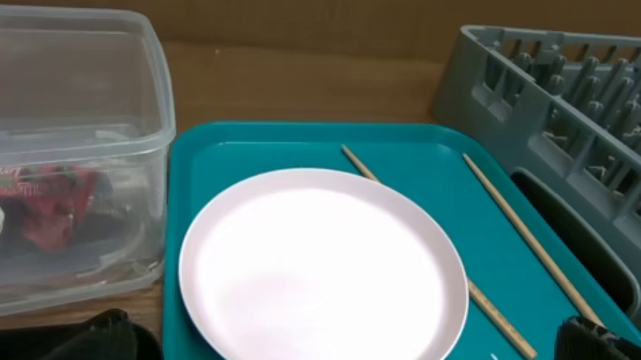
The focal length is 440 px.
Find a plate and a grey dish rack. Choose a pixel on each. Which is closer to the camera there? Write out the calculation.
Plate: pixel (325, 293), depth ≈ 28.5 cm
Grey dish rack: pixel (564, 80), depth ≈ 55.9 cm
Compare the depths: 28.5 < 55.9
Closer to the camera: plate
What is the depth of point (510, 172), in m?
0.417
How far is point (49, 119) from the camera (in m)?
0.355
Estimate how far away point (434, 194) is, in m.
0.396
